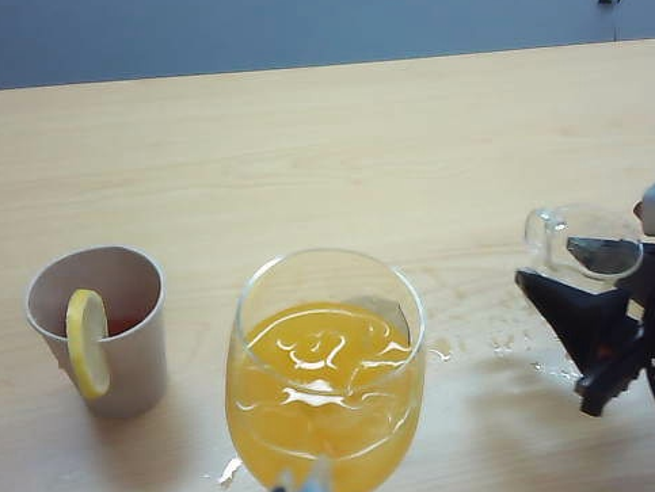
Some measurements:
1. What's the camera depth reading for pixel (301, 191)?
roughly 57.4 cm
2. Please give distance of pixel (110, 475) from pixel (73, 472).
roughly 2.2 cm
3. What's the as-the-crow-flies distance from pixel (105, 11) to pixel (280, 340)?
roughly 157.5 cm
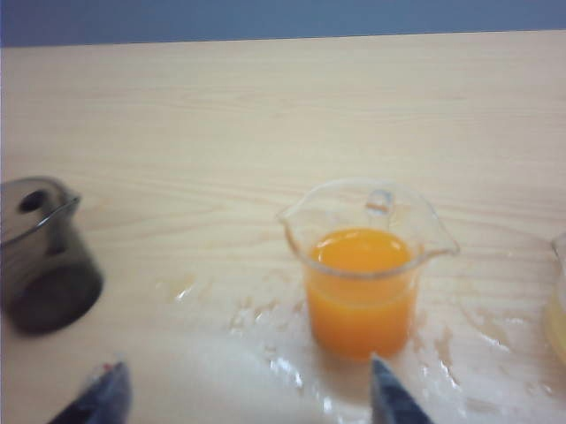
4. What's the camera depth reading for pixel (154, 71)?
roughly 51.3 cm
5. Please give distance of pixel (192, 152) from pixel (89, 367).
roughly 19.7 cm
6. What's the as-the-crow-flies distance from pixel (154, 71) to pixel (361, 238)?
roughly 43.0 cm
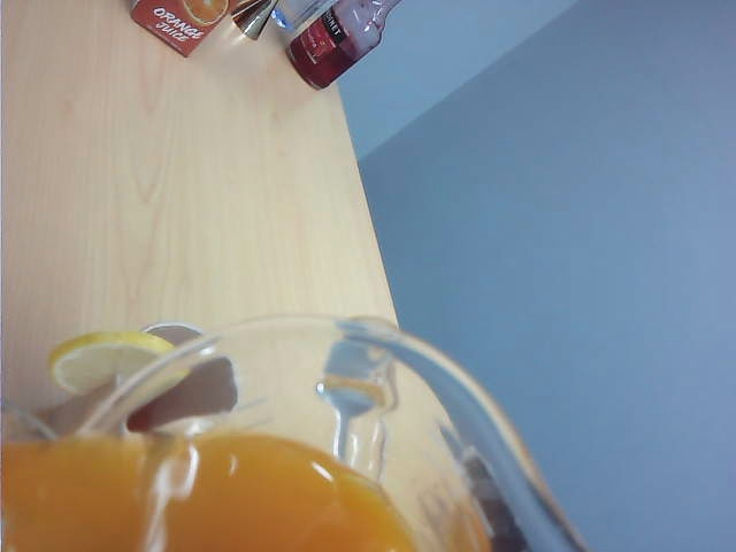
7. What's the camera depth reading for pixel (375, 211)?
roughly 223.1 cm
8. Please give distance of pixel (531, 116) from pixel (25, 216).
roughly 181.1 cm
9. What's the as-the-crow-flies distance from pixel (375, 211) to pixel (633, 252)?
roughly 105.7 cm
